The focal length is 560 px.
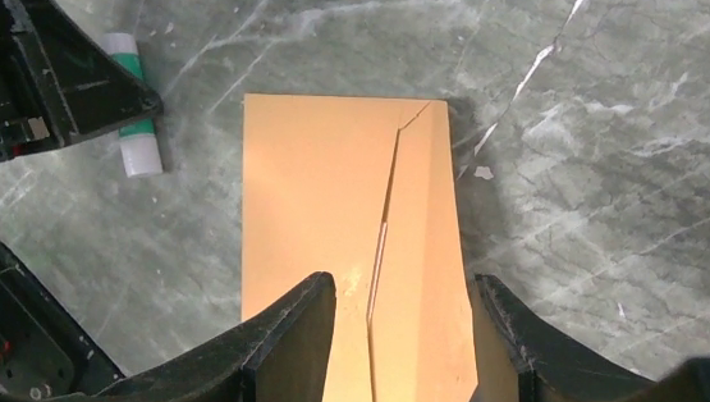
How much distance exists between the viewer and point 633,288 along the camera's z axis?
0.740 feet

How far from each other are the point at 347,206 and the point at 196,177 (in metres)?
0.10

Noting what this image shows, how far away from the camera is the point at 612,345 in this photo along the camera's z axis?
9.13 inches

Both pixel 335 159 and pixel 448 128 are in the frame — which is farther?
pixel 335 159

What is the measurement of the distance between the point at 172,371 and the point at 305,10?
0.794ft

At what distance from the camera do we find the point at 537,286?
24.6 cm

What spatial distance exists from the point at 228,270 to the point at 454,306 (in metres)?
0.14

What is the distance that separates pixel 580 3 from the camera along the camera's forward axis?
0.23m

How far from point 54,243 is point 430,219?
11.11 inches

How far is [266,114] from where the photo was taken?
1.015ft

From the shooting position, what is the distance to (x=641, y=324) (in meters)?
0.23

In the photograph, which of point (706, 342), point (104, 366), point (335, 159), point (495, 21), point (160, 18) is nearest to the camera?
point (706, 342)

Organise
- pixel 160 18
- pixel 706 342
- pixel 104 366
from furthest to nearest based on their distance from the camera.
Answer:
pixel 104 366, pixel 160 18, pixel 706 342

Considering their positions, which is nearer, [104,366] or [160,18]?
[160,18]

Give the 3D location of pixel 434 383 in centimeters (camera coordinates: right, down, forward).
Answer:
(4.0, 9.0, 27.0)

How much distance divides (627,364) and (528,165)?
0.10 meters

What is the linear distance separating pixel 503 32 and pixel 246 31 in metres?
0.14

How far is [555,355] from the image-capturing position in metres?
0.08

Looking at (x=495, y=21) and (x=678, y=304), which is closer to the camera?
(x=678, y=304)

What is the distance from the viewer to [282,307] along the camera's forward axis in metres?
0.12

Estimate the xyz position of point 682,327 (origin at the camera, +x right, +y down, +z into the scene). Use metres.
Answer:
(0.138, 0.053, 0.217)

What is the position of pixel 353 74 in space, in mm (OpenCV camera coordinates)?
(0, -63, 284)

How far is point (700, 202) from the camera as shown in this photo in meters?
0.21
